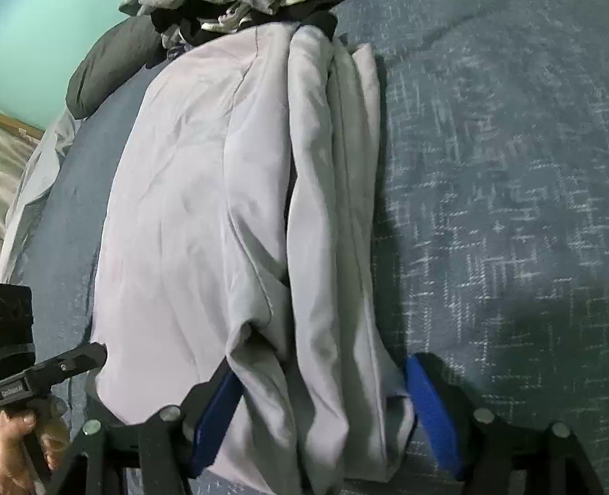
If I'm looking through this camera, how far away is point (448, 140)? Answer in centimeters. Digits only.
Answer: 12.0
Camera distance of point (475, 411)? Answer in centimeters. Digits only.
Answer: 6.3
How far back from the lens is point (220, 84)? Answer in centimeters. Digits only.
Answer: 17.6
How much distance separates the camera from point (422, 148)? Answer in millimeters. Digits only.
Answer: 125
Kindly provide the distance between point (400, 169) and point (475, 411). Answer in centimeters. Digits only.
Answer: 10.5
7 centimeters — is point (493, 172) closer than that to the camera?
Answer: no
